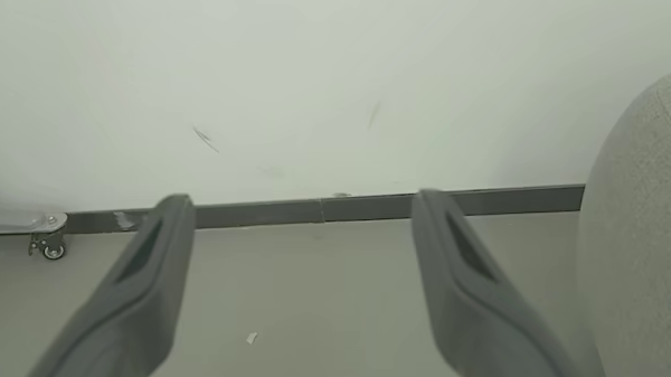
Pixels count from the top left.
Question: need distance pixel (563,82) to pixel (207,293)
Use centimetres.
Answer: 55.0cm

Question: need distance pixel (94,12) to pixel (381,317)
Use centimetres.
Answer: 55.6cm

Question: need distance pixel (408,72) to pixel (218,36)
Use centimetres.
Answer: 25.2cm

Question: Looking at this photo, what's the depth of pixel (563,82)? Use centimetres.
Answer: 71.1cm

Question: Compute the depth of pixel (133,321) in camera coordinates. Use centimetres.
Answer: 7.9cm

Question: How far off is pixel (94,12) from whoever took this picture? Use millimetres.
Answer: 716mm

